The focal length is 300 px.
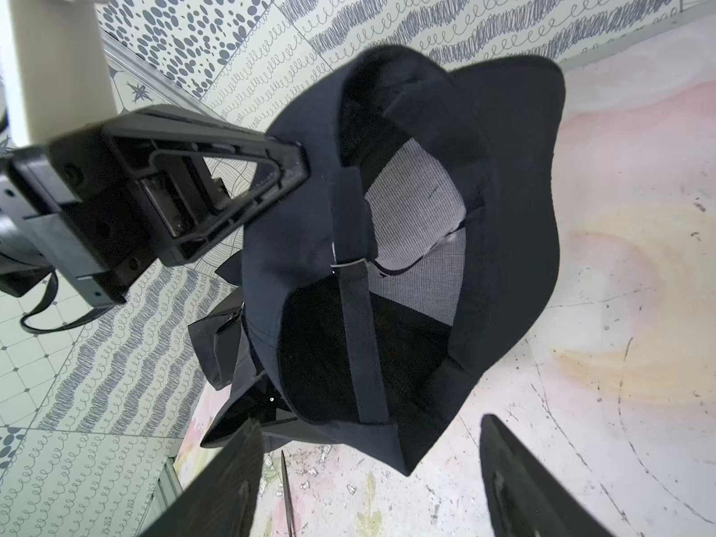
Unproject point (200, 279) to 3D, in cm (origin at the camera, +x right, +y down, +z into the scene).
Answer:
(-38.8, 2.6, 75.6)

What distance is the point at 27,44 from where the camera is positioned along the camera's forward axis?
112 mm

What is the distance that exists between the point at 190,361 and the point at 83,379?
191 mm

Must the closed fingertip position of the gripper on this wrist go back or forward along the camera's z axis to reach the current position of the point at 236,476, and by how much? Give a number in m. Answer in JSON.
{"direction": "back", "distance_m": 0.018}

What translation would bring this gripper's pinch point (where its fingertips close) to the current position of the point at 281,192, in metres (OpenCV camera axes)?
(-0.041, -0.084, 0.053)

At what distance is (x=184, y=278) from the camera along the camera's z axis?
2.400ft

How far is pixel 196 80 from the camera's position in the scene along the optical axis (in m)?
0.660

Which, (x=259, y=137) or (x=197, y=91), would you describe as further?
(x=197, y=91)

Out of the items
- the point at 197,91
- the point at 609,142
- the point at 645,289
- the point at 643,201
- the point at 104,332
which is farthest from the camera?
the point at 197,91

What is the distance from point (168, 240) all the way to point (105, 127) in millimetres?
49

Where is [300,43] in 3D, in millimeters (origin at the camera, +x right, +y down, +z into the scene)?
(-93, -342, 487)

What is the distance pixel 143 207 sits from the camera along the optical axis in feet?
0.464

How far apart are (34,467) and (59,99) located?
0.770 meters

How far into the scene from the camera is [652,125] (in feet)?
0.869

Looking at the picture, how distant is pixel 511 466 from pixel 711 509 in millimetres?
217

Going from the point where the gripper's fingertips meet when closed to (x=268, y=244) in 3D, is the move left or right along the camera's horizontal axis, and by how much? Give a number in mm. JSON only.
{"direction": "left", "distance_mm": 51}

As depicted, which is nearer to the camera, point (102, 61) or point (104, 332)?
point (102, 61)

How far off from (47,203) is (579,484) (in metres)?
0.341

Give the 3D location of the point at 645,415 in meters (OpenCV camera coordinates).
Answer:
(0.201, 0.096, 0.206)

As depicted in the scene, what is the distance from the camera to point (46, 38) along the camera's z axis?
0.381 feet

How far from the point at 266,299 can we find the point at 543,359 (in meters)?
0.242

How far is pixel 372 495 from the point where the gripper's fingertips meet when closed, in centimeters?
29.3

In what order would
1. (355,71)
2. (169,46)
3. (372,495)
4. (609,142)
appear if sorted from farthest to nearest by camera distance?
(169,46) → (372,495) → (609,142) → (355,71)

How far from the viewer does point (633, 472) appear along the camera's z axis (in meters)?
0.201

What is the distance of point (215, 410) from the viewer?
0.648m

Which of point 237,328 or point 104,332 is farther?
point 104,332

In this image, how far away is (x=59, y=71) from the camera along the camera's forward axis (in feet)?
0.408
